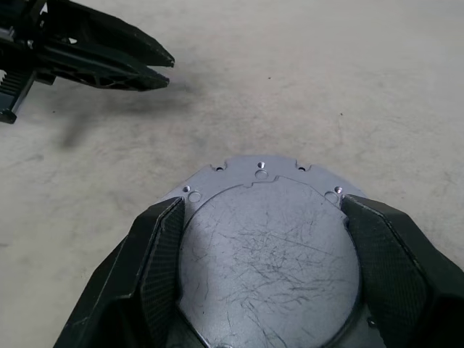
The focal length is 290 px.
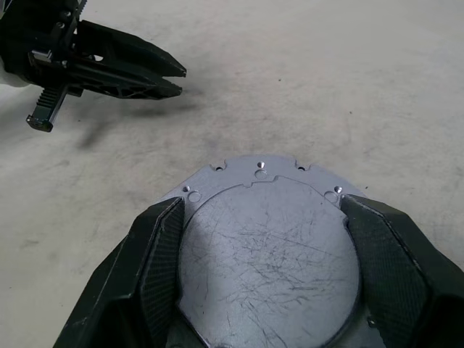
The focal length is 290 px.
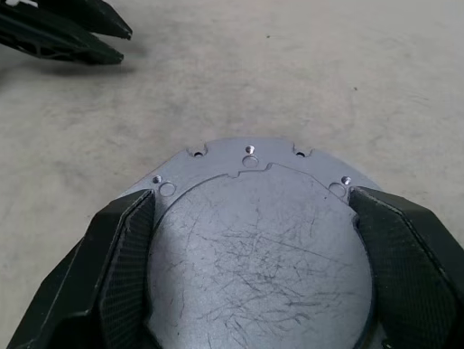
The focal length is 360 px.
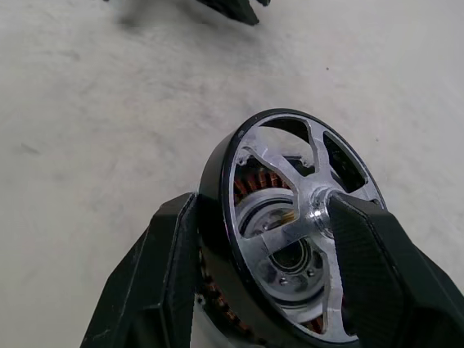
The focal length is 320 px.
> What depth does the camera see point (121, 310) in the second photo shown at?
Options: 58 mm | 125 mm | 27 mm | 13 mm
58 mm
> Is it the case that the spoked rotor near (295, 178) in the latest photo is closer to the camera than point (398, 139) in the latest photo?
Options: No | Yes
Yes
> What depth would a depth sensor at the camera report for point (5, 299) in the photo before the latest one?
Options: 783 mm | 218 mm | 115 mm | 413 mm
115 mm
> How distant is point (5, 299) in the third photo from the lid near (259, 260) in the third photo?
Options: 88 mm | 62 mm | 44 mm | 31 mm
88 mm
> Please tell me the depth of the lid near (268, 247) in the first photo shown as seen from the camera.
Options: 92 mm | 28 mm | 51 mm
92 mm
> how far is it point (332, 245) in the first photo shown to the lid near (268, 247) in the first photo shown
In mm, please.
21 mm
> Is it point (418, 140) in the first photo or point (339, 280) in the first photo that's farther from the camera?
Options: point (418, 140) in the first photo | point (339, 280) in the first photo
point (418, 140) in the first photo
